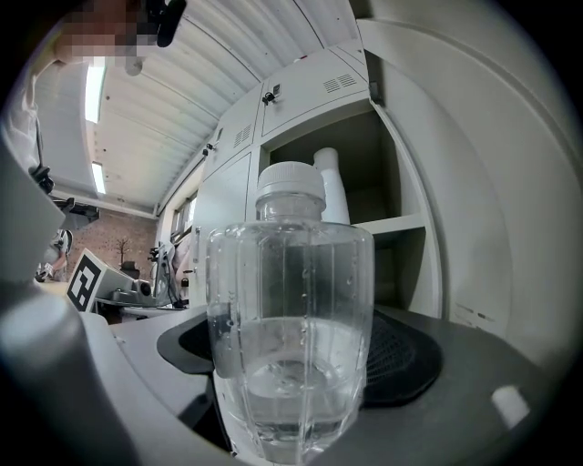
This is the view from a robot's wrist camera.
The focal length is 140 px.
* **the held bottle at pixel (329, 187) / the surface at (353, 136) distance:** 14 centimetres
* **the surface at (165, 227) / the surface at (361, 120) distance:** 399 centimetres
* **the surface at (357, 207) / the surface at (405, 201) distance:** 30 centimetres
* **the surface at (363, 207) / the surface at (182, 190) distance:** 302 centimetres
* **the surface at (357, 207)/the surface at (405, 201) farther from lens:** the surface at (357, 207)
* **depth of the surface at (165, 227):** 262 centimetres
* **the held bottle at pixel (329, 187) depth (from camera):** 26 centimetres
